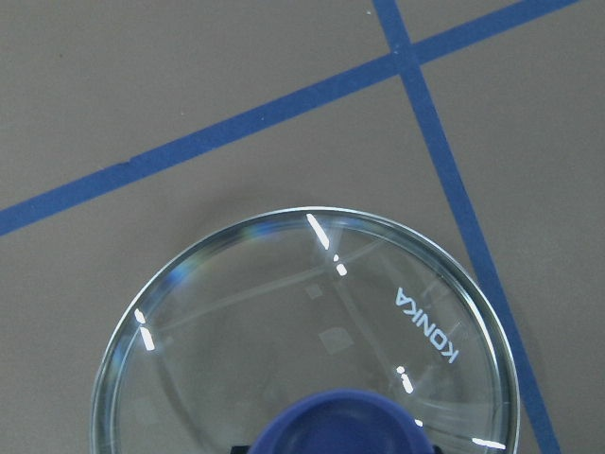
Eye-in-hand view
Query: What's the straight distance from point (388, 340) over to point (385, 136), in inches? Reply in plain English.
Result: Point (388, 340) and point (385, 136) sit about 3.8 in from each other.
Query: Determine the distance from point (468, 187) to point (171, 383). I need it in inches. Reply in plain English.
Result: From point (468, 187) to point (171, 383) it is 6.6 in.
Query: Point (399, 401) is how far from the camera, in inches? Reply in plain English.
Result: Point (399, 401) appears at a camera distance of 8.2 in.
Query: Along the viewing direction, how far away is point (423, 94), in inches? Reply in plain English.
Result: Measured from the camera, point (423, 94) is 8.1 in away.
Query: how far is point (399, 401) from point (142, 231) in real life
I need it in inches. Reply in plain English.
Result: Measured point to point, point (142, 231) and point (399, 401) are 5.7 in apart.
Query: What is the distance between the camera and point (468, 187), in inches? Reply in plain English.
Result: Measured from the camera, point (468, 187) is 8.3 in away.
Query: Range to point (385, 136), in inches? Reply in plain English.
Result: From the viewpoint of this photo, point (385, 136) is 8.1 in away.
